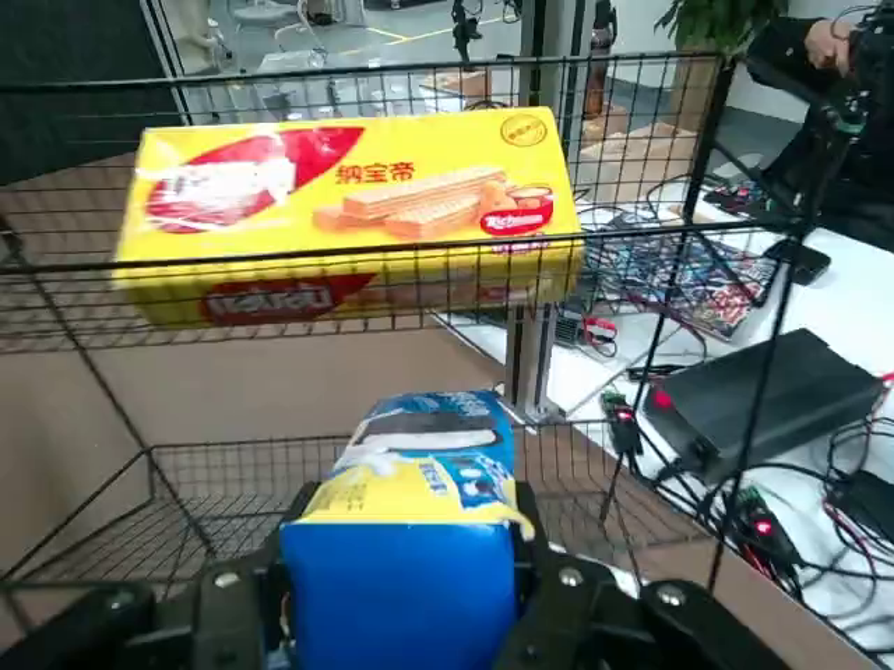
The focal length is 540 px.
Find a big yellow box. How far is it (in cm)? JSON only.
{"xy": [342, 217], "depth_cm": 23.6}
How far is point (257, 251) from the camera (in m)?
0.225
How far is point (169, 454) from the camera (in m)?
0.637
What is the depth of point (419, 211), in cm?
23.6
